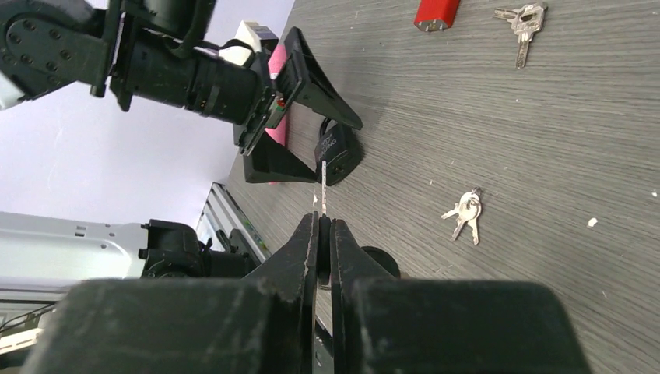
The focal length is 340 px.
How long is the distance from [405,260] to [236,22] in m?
0.597

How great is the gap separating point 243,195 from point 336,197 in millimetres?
270

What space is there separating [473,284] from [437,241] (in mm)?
237

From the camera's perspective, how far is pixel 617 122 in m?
0.186

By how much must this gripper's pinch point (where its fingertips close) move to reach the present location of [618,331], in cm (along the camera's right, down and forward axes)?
(14.5, 5.4, 1.5)

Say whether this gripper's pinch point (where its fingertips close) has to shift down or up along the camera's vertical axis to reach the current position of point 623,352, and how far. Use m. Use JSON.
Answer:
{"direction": "down", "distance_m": 0.063}

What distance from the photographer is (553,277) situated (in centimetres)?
19.2

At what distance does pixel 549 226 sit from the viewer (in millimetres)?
200

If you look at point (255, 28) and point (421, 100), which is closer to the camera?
point (421, 100)

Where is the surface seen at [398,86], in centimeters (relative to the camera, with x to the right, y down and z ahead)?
(6.7, -10.3, 33.9)

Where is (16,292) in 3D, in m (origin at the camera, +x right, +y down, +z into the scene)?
(-0.561, 0.185, 0.594)

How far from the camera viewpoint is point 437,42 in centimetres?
31.0

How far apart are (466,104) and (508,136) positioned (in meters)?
0.049

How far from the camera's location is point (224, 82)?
0.299 meters

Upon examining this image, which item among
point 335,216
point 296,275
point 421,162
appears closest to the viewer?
point 296,275

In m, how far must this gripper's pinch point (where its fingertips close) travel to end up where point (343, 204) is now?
0.214

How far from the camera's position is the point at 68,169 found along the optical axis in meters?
0.604

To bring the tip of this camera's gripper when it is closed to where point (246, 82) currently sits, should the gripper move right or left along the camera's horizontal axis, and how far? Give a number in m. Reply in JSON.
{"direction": "left", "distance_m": 0.076}

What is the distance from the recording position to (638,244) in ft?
0.547

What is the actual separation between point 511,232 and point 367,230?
13.6 centimetres

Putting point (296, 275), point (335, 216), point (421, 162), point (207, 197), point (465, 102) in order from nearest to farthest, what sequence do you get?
point (296, 275) < point (465, 102) < point (421, 162) < point (335, 216) < point (207, 197)

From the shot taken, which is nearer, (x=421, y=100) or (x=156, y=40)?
(x=156, y=40)

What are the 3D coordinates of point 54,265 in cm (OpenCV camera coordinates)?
(-28.8, 8.0, 34.5)

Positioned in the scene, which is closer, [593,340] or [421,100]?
[593,340]

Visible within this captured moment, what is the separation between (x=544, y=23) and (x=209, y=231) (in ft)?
2.073

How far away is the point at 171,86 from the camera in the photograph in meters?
0.284

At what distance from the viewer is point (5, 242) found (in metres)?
0.318
